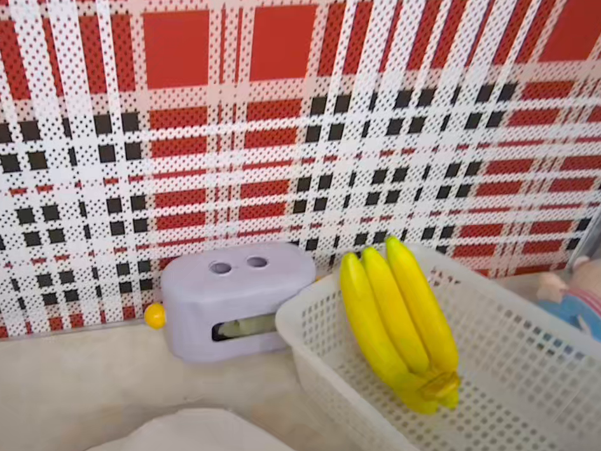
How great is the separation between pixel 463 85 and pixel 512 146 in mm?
137

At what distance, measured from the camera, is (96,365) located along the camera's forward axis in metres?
0.508

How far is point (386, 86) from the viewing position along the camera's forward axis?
0.579 meters

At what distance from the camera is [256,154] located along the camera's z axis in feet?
1.842

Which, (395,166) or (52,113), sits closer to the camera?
(52,113)

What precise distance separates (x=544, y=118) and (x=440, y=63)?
0.193 metres

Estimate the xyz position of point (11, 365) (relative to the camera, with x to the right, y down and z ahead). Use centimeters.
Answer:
(-37.8, 17.1, 47.9)

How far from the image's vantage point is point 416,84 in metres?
0.595

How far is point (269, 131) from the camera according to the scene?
1.804 ft

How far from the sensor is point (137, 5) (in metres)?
0.414

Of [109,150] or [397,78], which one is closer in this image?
[109,150]

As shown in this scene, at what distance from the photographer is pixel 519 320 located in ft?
1.896

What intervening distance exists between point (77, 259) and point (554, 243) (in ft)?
2.485

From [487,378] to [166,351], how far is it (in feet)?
1.330

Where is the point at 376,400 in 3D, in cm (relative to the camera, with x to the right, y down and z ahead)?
(8.7, 20.2, 55.0)

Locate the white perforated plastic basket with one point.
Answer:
(530, 436)

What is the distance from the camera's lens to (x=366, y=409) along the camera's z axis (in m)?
0.414

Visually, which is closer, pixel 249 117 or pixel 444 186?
pixel 249 117
